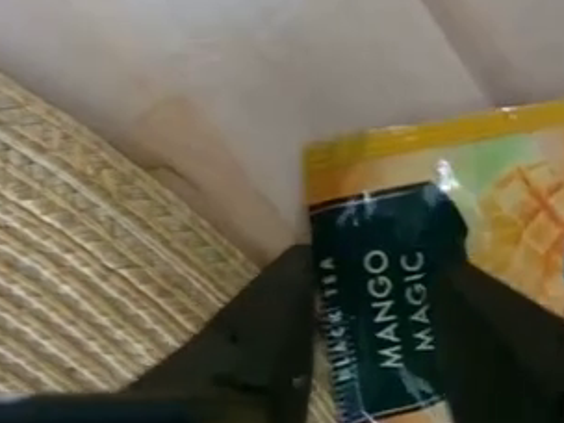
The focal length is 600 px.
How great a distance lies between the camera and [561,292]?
0.389 feet

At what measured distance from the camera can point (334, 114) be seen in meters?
0.11

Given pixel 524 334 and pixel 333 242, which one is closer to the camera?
pixel 524 334

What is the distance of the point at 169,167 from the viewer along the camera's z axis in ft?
0.37

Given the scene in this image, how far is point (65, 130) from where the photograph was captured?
107 millimetres

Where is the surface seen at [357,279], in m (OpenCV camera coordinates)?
(0.014, 0.012, 0.112)

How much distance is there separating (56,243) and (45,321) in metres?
0.01

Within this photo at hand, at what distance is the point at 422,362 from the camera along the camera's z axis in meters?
0.12

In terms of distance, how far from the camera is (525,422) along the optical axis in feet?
0.22

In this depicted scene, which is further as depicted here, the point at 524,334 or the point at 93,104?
the point at 93,104

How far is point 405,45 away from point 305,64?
0.066 feet

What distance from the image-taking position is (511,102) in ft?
0.39

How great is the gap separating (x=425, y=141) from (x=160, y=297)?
0.188 feet

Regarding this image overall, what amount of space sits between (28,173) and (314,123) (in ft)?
0.17

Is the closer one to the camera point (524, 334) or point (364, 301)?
point (524, 334)

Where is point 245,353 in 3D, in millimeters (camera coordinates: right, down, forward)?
(-4, 16, 68)

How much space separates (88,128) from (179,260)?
2.9cm

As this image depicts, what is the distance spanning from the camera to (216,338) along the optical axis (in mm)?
72

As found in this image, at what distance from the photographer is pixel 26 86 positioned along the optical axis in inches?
4.16

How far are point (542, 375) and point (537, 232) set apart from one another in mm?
59

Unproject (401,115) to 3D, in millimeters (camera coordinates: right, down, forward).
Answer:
(24, -19, 116)
